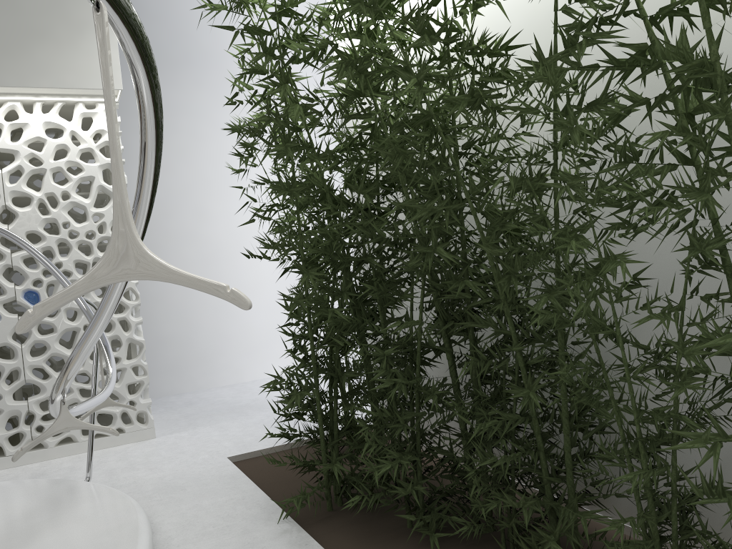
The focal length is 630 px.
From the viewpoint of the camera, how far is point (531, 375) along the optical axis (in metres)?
2.89

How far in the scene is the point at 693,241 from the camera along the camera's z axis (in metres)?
1.79

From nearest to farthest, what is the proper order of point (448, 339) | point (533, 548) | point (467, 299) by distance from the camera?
point (533, 548) → point (467, 299) → point (448, 339)

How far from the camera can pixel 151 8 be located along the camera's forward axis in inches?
322

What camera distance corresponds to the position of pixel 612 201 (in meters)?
2.43

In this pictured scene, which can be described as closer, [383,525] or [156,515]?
[383,525]

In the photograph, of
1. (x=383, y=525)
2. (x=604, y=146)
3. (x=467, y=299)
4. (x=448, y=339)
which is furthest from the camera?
(x=383, y=525)

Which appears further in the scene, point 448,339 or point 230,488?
point 230,488

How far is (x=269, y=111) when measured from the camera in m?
3.09

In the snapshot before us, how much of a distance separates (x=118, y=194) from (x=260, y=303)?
25.1 ft

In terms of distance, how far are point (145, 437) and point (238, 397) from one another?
5.72 ft

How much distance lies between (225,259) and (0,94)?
142 inches

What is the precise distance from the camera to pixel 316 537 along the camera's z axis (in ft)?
11.2

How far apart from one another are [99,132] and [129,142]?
2.31 metres

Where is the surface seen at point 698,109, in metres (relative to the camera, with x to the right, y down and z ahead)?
(1.16, -0.58, 2.22)

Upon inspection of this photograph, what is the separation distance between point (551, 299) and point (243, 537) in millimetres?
2141

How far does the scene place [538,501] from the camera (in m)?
2.76

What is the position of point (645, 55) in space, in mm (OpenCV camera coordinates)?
(1015, -796, 2305)

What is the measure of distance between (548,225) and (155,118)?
148cm

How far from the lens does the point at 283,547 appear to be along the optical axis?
3217 millimetres

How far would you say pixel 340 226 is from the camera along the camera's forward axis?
3.43 metres

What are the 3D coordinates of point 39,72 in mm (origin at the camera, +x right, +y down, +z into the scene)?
(-2671, -1653, 5189)

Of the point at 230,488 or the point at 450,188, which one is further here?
the point at 230,488
